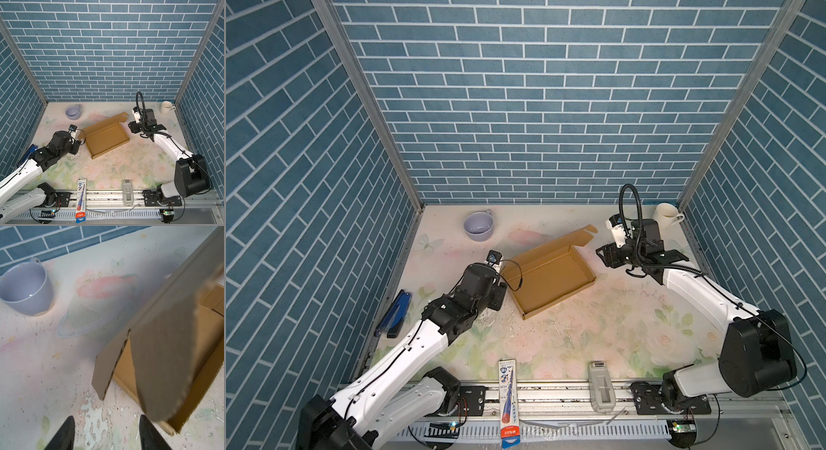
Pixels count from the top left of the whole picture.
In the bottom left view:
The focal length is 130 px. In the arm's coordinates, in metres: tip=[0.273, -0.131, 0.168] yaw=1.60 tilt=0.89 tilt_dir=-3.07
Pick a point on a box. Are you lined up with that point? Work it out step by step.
Box: pixel (212, 346)
Where the gripper would land, going straight down: (110, 410)
Offset right in the image ~ 0.224 m
Offset up in the image ~ 0.116 m
Image right, in the arm's axes = (cos(yaw), sin(yaw)) = (cos(1.60), sin(1.60)) = (-0.029, 1.000)
Image up, in the arm's axes = (-sin(yaw), cos(yaw)) = (-1.000, -0.029)
Move = offset right * image right + offset up * image up = 0.224 * (-0.029, 1.000) + 0.116 * (-1.000, -0.029) = (-0.122, 0.221) m
Target = tip + move = (0.273, -0.131) + (-0.122, 0.221) = (0.151, 0.090) m
Distance to move = sqrt((-0.122)**2 + 0.221**2) = 0.252 m
Lined up (within 0.02 m)? 0.252 >= 0.02, so no
